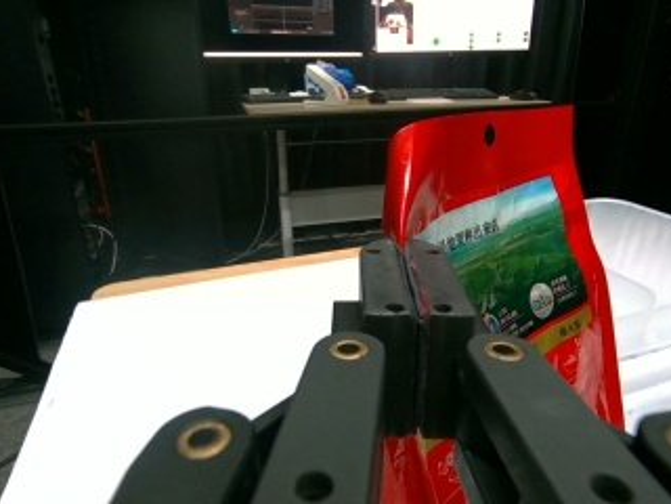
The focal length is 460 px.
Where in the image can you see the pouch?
(508,229)

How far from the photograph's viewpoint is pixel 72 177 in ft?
4.453

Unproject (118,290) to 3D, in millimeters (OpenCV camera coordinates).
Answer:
(-256, 46, 545)

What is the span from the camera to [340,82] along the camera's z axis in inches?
55.14

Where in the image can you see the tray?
(665, 253)

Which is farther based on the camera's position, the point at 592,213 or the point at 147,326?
the point at 592,213

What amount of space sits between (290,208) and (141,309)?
140.5 cm

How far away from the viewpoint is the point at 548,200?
16.9 cm

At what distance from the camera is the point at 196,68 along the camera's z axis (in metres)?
1.421

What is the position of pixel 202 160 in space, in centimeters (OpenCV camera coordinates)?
(-44.9, -30.9, 155.4)

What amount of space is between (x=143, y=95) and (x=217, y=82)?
0.872 ft

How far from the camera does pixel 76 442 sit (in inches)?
12.12

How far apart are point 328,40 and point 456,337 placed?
1.665 metres

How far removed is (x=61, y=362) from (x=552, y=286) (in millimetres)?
392

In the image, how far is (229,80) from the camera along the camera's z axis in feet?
5.302

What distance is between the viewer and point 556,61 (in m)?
2.016

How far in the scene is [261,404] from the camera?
0.335 metres

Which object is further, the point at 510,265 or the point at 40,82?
the point at 40,82

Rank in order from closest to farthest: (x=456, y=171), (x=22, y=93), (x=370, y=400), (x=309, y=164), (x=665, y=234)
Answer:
(x=370, y=400)
(x=456, y=171)
(x=665, y=234)
(x=22, y=93)
(x=309, y=164)
